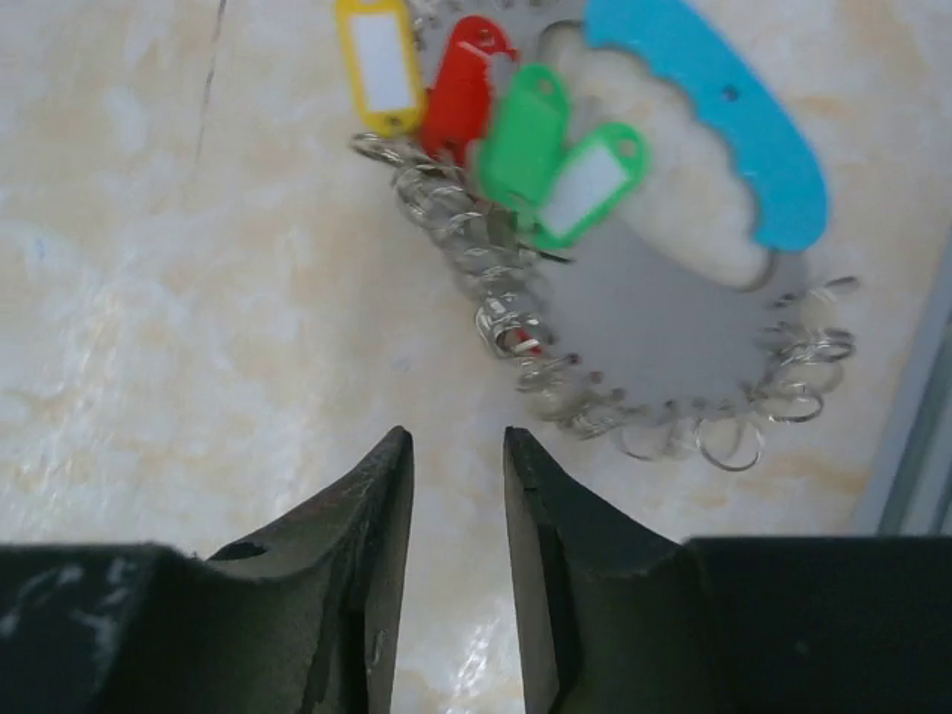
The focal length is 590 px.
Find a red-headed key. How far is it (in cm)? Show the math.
Position in the image: (461, 95)
Opposite edges: (436, 78), (491, 100)
Size in the image = sqrt((491 - 436)^2 + (100 - 78)^2) = 59 px
Actual size ≈ 2.1 cm
Distance from the camera = focal length * actual size / size in the image = 590 * 2.1 / 59 = 21.0 cm
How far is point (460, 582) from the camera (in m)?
0.206
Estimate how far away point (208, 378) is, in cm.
20.9
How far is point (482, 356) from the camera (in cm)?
20.6
